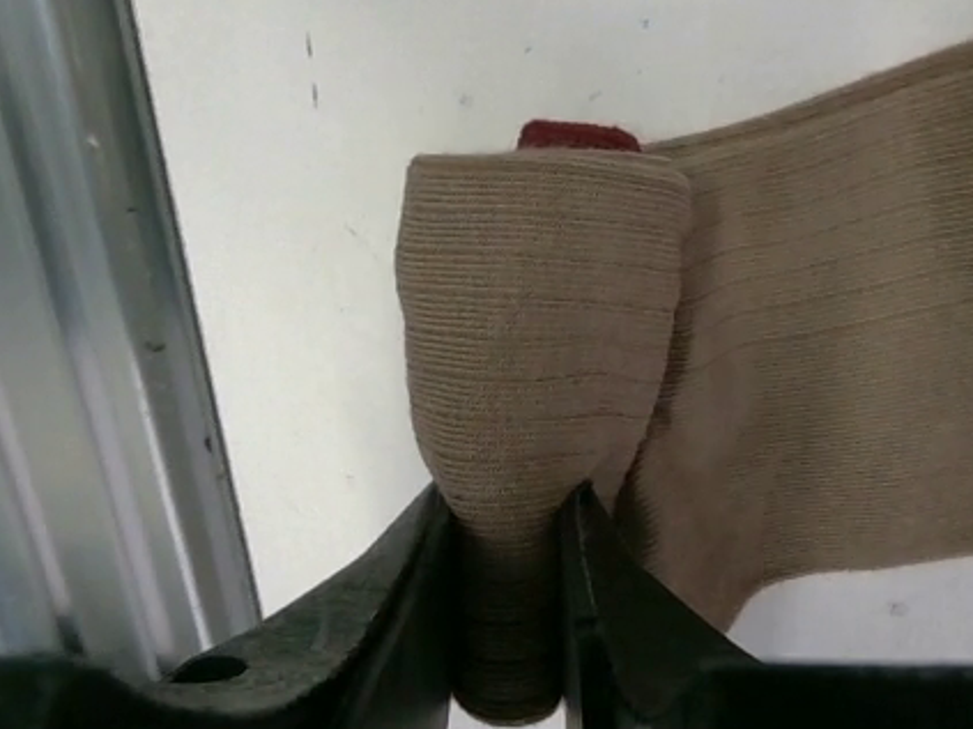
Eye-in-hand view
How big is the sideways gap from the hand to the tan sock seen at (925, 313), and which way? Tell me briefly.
Close to 6.3 cm to the right.
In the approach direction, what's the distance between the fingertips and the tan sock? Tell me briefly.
1.4 cm forward.
